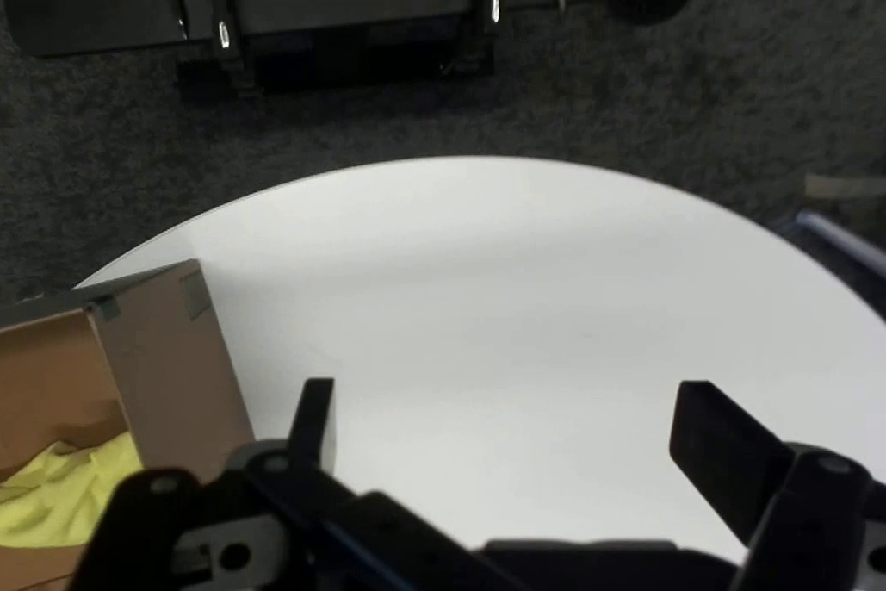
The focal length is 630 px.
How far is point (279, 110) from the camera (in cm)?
143.1
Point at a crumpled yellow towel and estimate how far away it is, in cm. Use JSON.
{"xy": [52, 504], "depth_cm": 60.4}
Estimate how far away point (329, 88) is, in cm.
140.2
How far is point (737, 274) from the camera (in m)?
0.65
